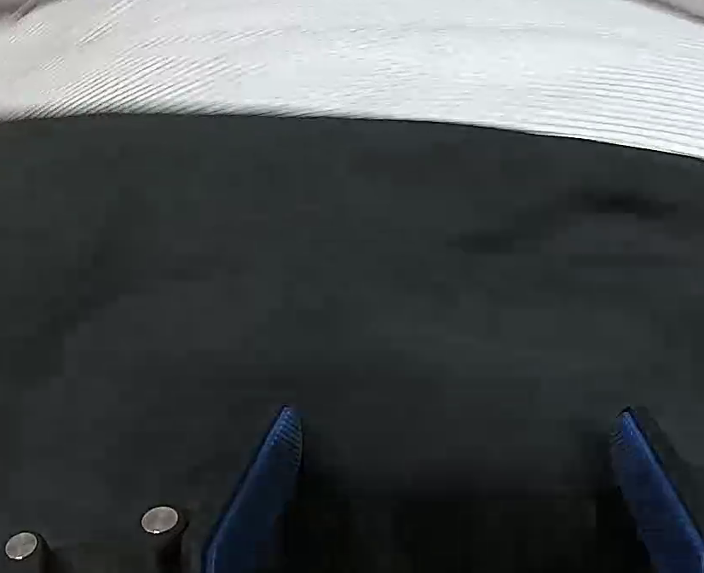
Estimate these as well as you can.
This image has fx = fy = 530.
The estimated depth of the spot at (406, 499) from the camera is 108mm.
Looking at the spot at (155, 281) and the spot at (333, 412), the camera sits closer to the spot at (333, 412).
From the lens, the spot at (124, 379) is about 137mm away.
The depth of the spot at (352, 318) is 139mm.
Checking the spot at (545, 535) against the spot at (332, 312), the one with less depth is the spot at (545, 535).
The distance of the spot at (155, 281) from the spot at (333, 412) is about 73mm.
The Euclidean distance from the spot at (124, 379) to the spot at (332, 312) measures 63mm.
